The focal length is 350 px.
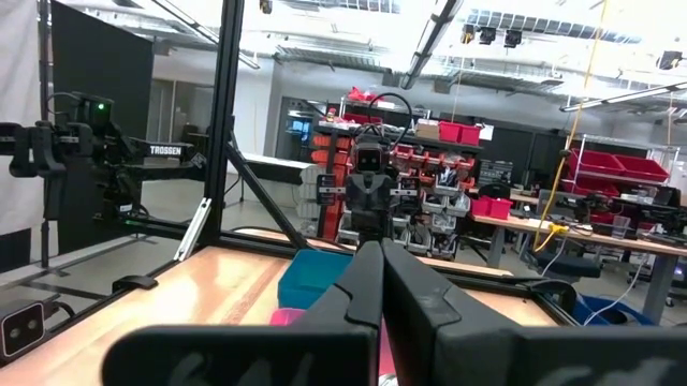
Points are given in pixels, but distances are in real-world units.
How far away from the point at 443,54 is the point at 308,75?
175.2 centimetres

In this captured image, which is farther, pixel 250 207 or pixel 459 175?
pixel 250 207

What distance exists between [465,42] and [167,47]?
3.742m

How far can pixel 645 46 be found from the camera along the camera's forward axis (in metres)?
3.555

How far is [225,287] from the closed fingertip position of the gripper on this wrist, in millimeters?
516

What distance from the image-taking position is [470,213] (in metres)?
2.110

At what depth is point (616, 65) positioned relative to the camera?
12.793ft

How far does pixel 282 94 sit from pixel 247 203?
1637mm

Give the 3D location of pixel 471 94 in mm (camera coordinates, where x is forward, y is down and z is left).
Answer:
(4448, -1282, -1629)

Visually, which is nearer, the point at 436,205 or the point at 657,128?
the point at 436,205

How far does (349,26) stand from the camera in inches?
163.32

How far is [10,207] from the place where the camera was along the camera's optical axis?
6.386 feet

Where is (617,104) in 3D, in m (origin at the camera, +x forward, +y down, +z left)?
(4.293, -1.126, -3.401)

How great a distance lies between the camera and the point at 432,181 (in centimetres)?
215.1

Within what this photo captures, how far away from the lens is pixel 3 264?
1.955 metres

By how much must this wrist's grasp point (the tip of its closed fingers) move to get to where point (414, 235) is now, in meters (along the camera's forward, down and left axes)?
(2.143, 0.244, -0.443)

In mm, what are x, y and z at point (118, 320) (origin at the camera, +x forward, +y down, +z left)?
(433, 158, 284)

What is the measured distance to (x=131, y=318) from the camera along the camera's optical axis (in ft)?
1.444

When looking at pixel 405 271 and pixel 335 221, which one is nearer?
pixel 405 271

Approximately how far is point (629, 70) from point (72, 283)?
551.7cm

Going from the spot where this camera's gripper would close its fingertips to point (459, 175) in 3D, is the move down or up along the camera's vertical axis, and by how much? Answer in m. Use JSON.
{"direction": "up", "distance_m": 0.138}

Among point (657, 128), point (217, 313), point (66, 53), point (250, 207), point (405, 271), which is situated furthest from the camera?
point (657, 128)

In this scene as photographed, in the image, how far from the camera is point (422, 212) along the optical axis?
2.187 metres

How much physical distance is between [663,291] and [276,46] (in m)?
4.583

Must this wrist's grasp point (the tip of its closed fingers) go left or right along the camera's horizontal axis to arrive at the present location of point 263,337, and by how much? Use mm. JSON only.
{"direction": "left", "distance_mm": 19}

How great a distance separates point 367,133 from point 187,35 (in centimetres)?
460.8

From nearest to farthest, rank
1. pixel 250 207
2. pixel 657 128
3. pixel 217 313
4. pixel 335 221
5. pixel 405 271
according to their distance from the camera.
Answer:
pixel 405 271 < pixel 217 313 < pixel 335 221 < pixel 250 207 < pixel 657 128
